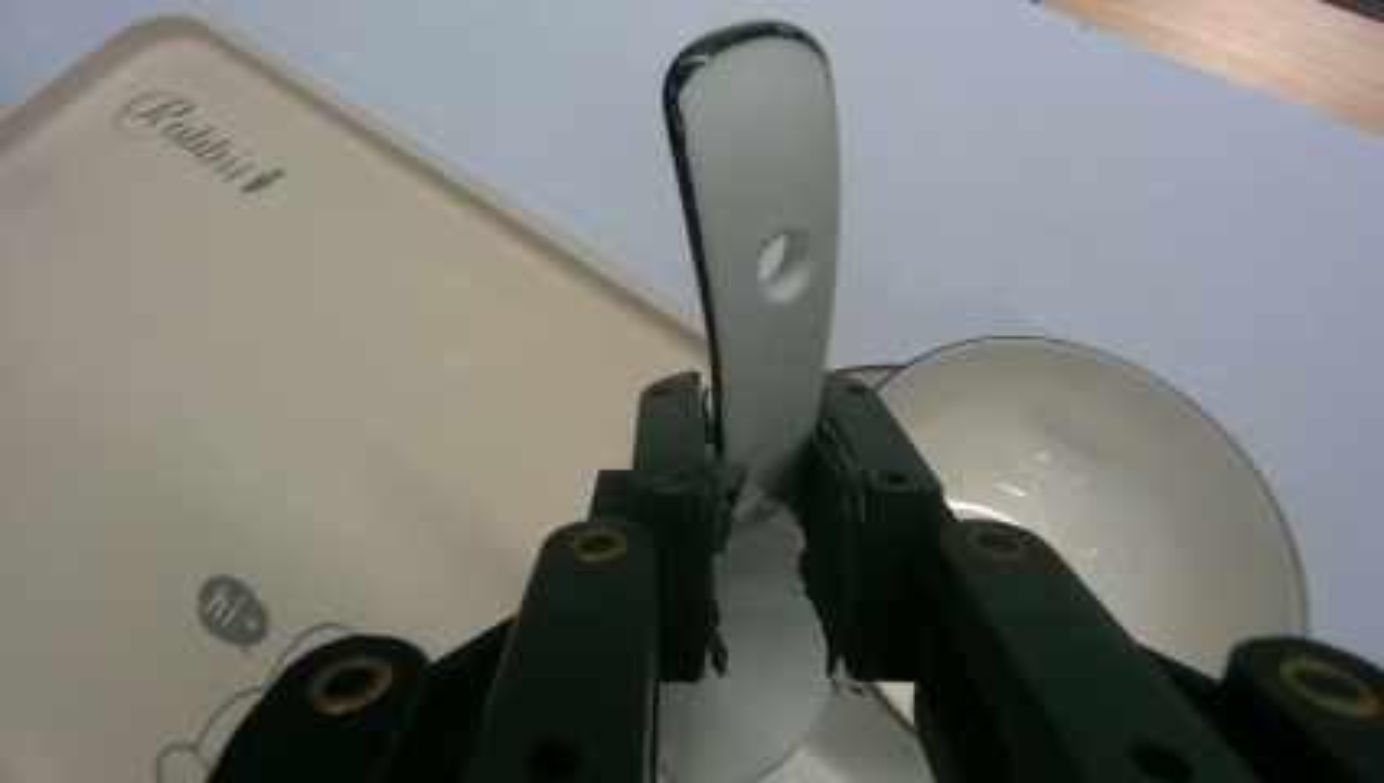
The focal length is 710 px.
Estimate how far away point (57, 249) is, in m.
0.32
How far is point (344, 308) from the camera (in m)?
0.29
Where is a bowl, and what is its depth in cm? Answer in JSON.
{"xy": [1111, 474], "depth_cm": 20.2}
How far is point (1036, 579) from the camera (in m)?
0.07
